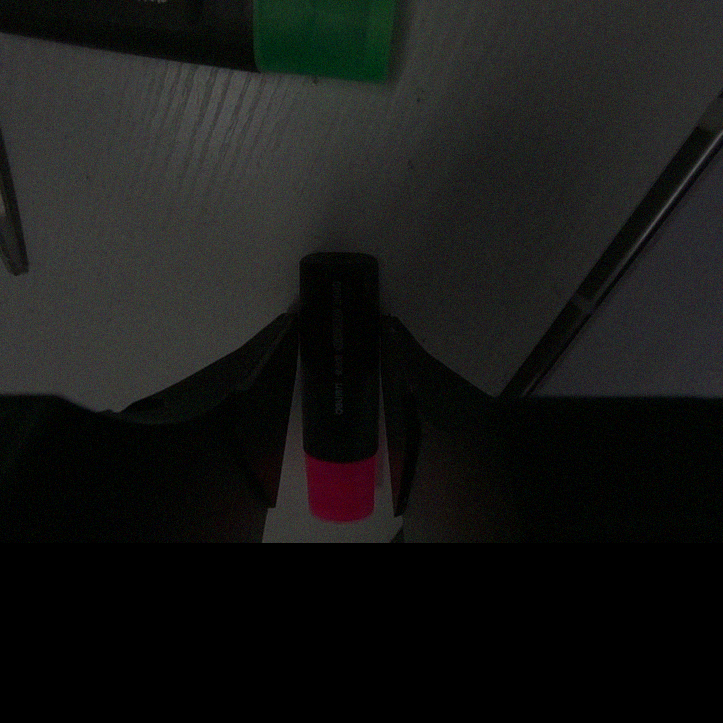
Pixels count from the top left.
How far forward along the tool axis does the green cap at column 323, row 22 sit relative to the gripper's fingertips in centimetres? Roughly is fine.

3 cm

